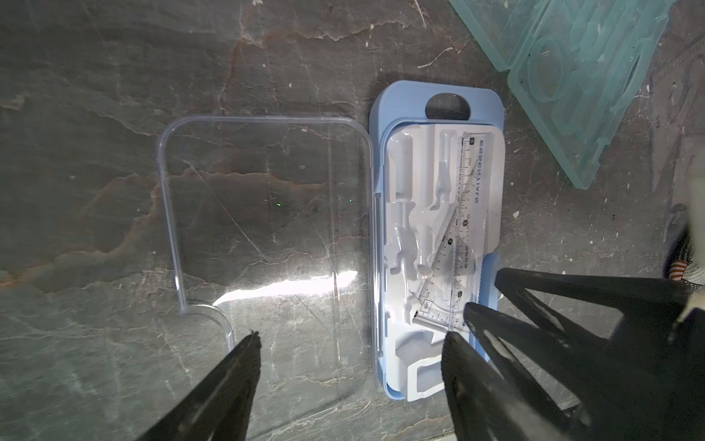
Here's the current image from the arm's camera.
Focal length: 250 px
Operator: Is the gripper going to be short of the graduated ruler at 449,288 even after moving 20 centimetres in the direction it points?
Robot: No.
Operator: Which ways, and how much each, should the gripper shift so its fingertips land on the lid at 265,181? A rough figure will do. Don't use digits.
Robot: Left five centimetres; up four centimetres; forward six centimetres.
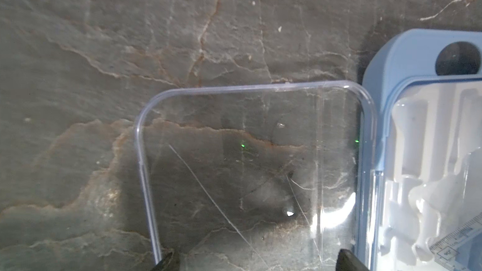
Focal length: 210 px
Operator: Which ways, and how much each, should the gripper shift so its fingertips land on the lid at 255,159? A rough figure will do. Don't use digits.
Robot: Left zero centimetres; up four centimetres; forward three centimetres.
